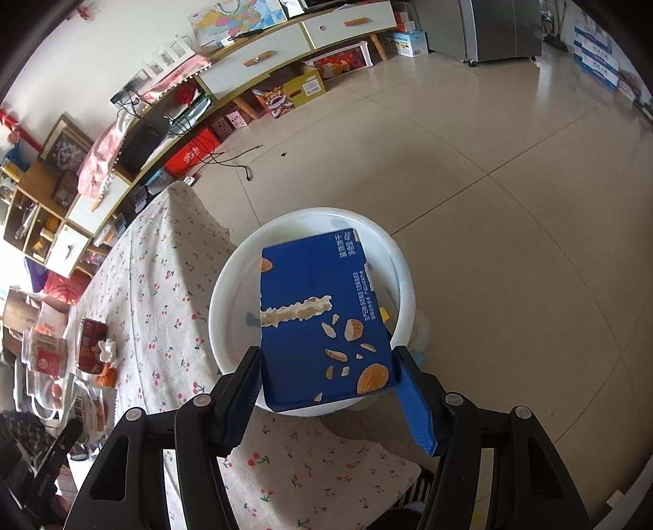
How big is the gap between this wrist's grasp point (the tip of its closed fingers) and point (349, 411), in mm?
376

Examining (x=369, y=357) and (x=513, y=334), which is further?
(x=513, y=334)

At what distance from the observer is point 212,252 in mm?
361

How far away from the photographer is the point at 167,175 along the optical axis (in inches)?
37.45

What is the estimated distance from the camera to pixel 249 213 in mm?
719

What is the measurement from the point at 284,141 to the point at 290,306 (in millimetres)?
894

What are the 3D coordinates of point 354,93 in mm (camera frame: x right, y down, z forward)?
(108, -814, 823)

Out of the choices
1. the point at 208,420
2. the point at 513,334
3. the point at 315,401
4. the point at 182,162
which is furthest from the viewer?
the point at 182,162

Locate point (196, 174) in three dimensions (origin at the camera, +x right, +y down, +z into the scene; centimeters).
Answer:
(-60.1, -51.7, 95.3)

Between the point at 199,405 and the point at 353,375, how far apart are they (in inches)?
2.41

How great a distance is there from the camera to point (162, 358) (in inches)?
8.81

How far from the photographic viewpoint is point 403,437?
1.297 feet

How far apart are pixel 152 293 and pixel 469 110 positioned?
101.7cm

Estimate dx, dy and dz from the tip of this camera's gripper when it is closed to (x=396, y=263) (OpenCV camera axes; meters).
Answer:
(0.052, -0.055, 0.062)

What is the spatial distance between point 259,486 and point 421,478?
0.339 metres

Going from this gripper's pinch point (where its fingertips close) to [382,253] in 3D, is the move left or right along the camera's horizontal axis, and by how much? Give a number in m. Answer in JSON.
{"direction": "right", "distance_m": 0.046}

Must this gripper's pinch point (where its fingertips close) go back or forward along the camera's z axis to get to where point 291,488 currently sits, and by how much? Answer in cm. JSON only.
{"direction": "forward", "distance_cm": 2.9}

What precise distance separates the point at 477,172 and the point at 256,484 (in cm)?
74.8

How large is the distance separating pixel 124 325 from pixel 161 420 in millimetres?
312

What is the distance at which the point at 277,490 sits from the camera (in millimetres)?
149

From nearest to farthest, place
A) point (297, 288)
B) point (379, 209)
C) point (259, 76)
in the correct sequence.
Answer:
1. point (297, 288)
2. point (379, 209)
3. point (259, 76)

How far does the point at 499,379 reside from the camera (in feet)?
1.225

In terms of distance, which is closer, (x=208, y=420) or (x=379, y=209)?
(x=208, y=420)

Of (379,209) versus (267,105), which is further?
(267,105)

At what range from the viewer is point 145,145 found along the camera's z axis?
79.5 centimetres

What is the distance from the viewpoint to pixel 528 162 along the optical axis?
48.6 cm

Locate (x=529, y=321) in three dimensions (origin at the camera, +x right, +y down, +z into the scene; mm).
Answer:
(405, 69, 384)
